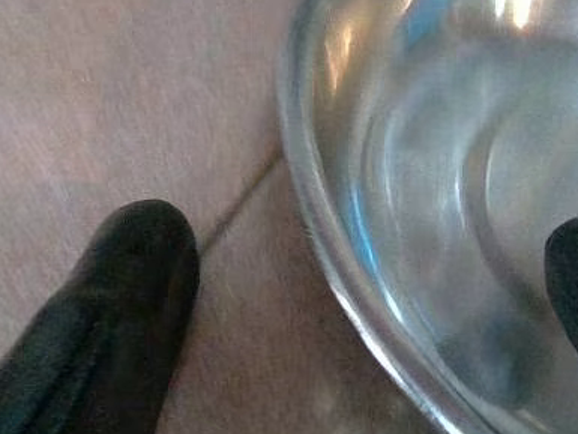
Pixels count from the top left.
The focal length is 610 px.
Can you tell how far pixel [533, 161] is from the camera? approx. 5.4 inches
Say which is more distant from the camera: pixel [110, 347] or pixel [455, 149]. pixel [455, 149]
How far back from the lens is pixel [439, 141]? approx. 5.3 inches
How distant is pixel [416, 262] from pixel [186, 226]? approx. 1.8 inches
